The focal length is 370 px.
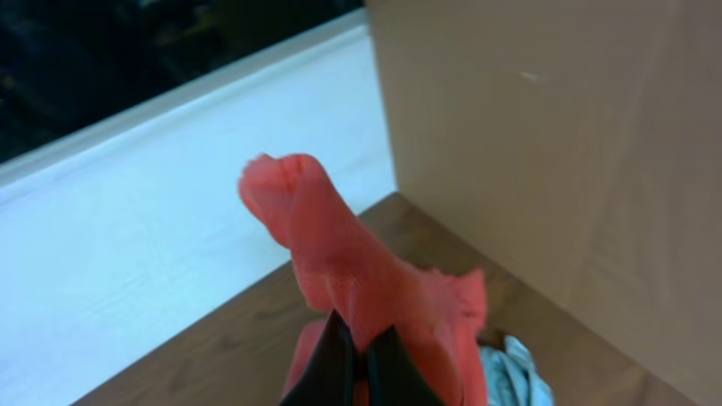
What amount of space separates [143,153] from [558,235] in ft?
1.873

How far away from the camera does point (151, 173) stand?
1.665 ft

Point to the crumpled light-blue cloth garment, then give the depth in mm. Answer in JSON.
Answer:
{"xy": [513, 370], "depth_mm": 502}

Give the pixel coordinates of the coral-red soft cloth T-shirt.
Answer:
[351, 259]

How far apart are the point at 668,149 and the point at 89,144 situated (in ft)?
2.065

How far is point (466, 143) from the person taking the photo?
1.799 feet

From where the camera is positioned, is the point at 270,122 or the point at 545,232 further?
the point at 270,122

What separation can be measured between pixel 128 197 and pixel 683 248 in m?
0.660

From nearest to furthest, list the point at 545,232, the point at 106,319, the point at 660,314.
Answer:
1. the point at 660,314
2. the point at 545,232
3. the point at 106,319

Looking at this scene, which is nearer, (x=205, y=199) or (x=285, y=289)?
(x=205, y=199)

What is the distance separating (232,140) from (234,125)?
0.89 inches

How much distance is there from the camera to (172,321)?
638 millimetres

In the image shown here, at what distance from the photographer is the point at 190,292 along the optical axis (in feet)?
2.076

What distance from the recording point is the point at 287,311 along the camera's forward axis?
2.185 ft

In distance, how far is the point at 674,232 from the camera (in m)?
0.360

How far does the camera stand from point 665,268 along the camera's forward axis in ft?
1.279

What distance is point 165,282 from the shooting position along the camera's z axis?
595 mm

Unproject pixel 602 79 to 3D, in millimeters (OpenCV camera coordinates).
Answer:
(228, -114, 338)

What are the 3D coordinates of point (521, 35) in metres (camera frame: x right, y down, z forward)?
(0.173, -0.175, 0.383)
